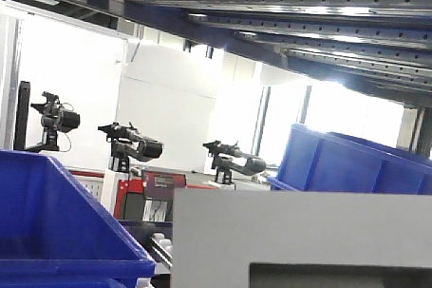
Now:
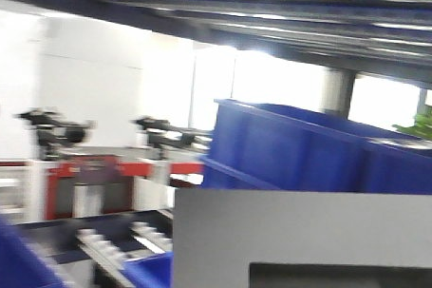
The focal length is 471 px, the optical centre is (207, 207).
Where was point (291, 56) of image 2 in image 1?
[369, 90]
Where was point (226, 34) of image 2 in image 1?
[304, 63]
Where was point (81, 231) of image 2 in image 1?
[154, 234]
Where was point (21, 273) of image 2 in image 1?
[112, 250]
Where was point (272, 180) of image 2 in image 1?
hidden
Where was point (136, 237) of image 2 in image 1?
hidden
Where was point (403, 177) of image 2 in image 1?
out of view
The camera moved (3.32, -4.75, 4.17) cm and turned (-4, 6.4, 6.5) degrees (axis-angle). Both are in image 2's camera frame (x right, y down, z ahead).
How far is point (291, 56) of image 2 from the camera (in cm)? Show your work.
Match in image 1: (369, 90)
Lens distortion: small
Without the rotation = (369, 90) rotated by (4, -6.4, -6.5) degrees = (299, 44)
Parallax in y = 44 - 56 = -12 px
Pixels from centre = 44 - 207 = -163 px
Depth = (focal length * move down - pixels from centre * move ahead) / parallax = (471 * (-4.75) - (-163) * 4.17) / (-12) = (-2237.25 - (-679.71)) / (-12) = -1557.54 / (-12) = 129.8 cm
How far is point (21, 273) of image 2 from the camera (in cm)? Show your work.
Match in image 1: (112, 250)
Lens distortion: small
Without the rotation = (112, 250) rotated by (4, -6.4, -6.5) degrees = (60, 232)
Parallax in y = 232 - 273 = -41 px
Pixels from centre = 232 - 207 = 25 px
Depth = (focal length * move down - pixels from centre * move ahead) / parallax = (471 * (-4.75) - 25 * 4.17) / (-41) = (-2237.25 - 104.25) / (-41) = -2341.5 / (-41) = 57.1 cm
